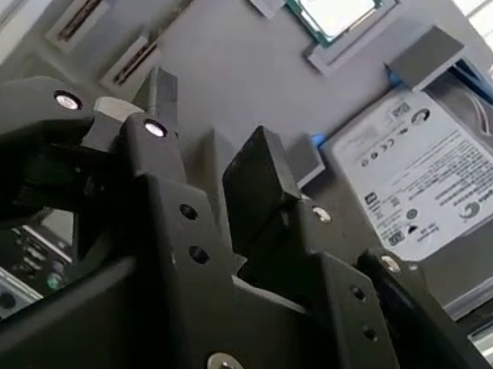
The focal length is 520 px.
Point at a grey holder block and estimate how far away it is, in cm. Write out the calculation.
Pixel: (435, 50)
Edges: (401, 80), (451, 38)
Size in the image = √((451 − 401)² + (80 − 38)²) = 65 px
Physical size ≈ 3.2 cm
Distance = focal length × physical size / size in the image = 520 × 3.2 / 65 = 25.6 cm
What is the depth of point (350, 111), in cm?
30.8
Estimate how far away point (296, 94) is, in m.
0.304
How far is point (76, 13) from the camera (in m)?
0.260
